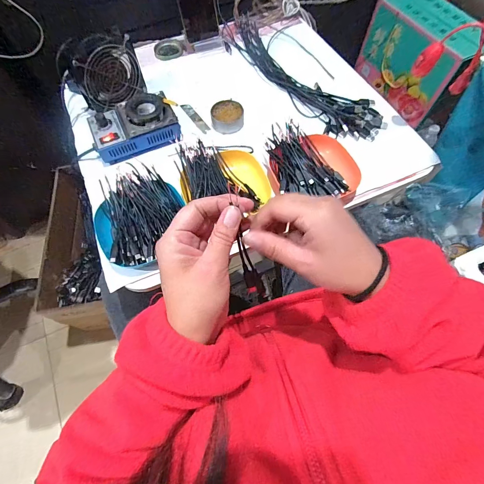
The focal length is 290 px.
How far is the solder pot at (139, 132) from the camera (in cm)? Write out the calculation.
Edge pixels: (94, 146), (177, 116)
Actual size ≈ 16.1 cm
Apparent size = √((177 - 94)² + (146 - 116)²) = 88 px
Distance from the camera = focal length × actual size / apparent size = 290 × 16.1 / 88 = 53.1 cm
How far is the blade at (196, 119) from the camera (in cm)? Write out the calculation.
Edge pixels: (182, 104), (206, 133)
Actual size ≈ 7.6 cm
Apparent size = √((206 - 182)² + (133 - 104)²) = 38 px
Distance from the camera = focal length × actual size / apparent size = 290 × 7.6 / 38 = 58.0 cm
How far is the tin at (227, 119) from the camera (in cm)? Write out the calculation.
Edge pixels: (227, 99), (227, 134)
Actual size ≈ 6.8 cm
Apparent size = 134 - 99 = 35 px
Distance from the camera = focal length × actual size / apparent size = 290 × 6.8 / 35 = 56.3 cm
